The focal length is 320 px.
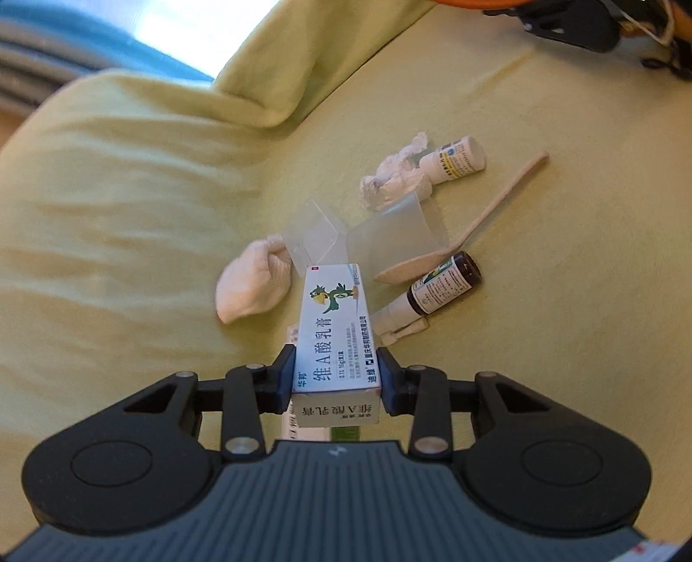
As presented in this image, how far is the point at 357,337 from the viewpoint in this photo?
0.473ft

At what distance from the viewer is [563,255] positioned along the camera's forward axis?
156 mm

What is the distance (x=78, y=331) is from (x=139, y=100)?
0.357m

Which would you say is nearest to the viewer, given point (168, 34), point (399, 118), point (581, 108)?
point (581, 108)

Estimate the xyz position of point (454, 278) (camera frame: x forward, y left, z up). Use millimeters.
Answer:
(187, -69, -1)

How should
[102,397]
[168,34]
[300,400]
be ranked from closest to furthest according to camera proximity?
1. [300,400]
2. [102,397]
3. [168,34]

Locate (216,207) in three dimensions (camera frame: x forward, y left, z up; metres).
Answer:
(0.399, 0.159, 0.090)

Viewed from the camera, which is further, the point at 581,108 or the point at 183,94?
the point at 183,94

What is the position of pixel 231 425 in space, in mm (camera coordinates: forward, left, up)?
(68, 25, -35)

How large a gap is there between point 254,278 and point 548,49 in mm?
348

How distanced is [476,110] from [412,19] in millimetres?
274

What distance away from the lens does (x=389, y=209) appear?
0.240 meters

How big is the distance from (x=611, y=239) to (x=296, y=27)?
47.3 centimetres

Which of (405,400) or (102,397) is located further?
(102,397)

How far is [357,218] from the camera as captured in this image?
305 mm

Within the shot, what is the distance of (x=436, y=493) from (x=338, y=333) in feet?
0.338

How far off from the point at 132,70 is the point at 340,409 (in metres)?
0.665

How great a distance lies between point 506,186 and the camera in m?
0.191

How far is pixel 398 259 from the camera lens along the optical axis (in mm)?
215

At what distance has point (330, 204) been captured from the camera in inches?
13.64

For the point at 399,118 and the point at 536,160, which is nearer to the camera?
the point at 536,160

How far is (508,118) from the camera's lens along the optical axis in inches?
8.22

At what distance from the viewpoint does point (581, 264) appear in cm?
14.5
